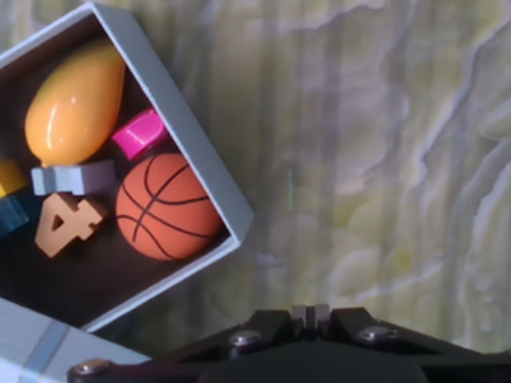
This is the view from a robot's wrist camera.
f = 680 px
If the mango-like fruit seen at 73,106 slid steadily leftward across the picture while the basketball seen at 168,206 stayed put, would their side-to-side gap shrink at first?
no
If a marble started at the mango-like fruit seen at 73,106 and rolled straight toward the left edge of the photo, would it cross the photo's centre line?
no
Scanning the photo from top to bottom, do you reach the basketball seen at 168,206 before the mango-like fruit seen at 73,106?
no
